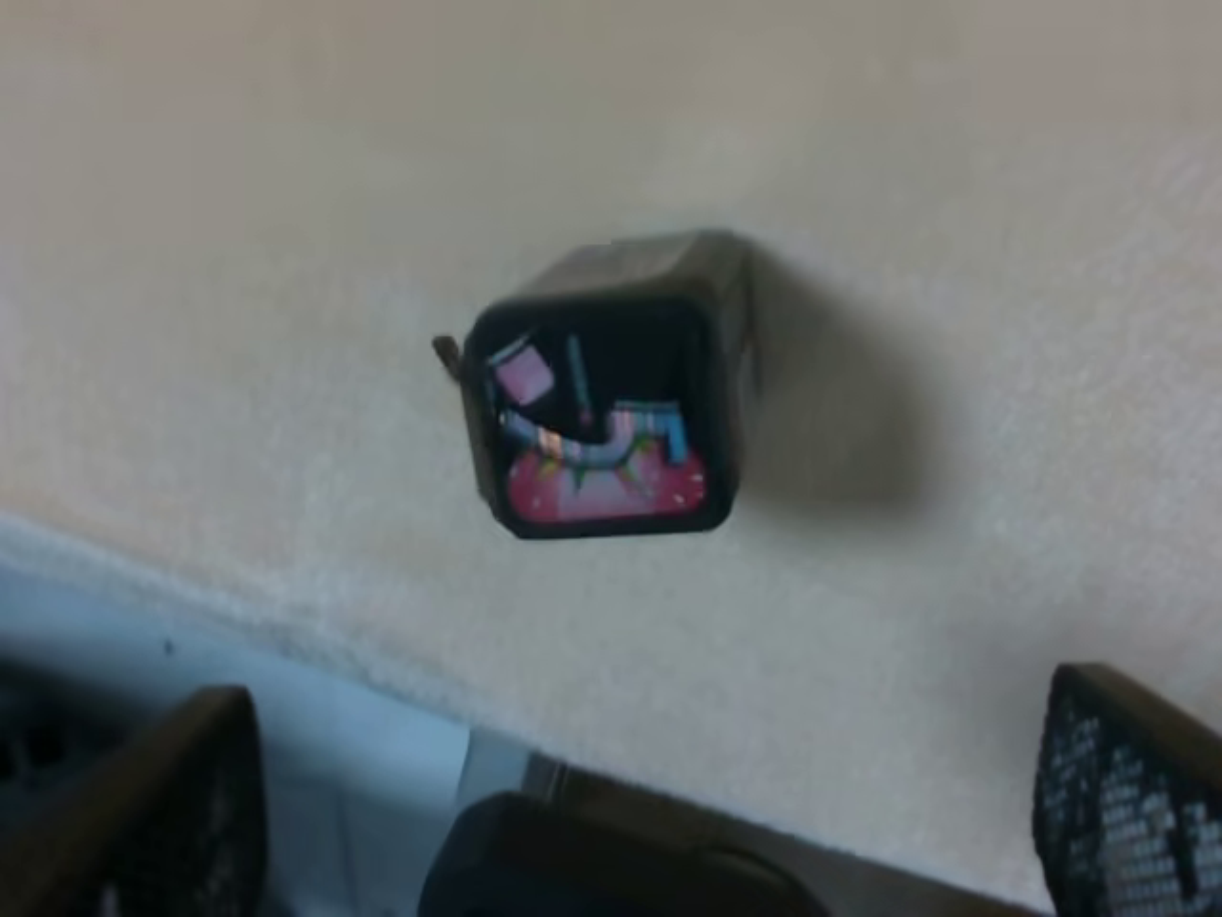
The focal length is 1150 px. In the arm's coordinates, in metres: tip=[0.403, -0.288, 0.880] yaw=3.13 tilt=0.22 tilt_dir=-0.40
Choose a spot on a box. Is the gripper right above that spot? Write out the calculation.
Box: at (608, 409)
Where the gripper would land: (723, 514)
Gap right in the image ≈ -0.019 m
Gap up in the image ≈ 0.018 m
Image right, in the arm's axes = (cos(yaw), sin(yaw)) = (cos(3.13), sin(3.13)) = (-1.000, 0.012)
Image up, in the arm's axes = (-sin(yaw), cos(yaw)) = (-0.012, -1.000)
Move = gap right · image right + gap up · image up = -0.019 · (-1.000, 0.012) + 0.018 · (-0.012, -1.000) = (0.019, -0.018) m
New position = tip + move = (0.403, -0.288) + (0.019, -0.018) = (0.422, -0.306) m
Distance to move = √(0.019² + (-0.018)²) = 0.026 m
Lined up (within 0.02 m)? 0.026 ≥ 0.02, so no
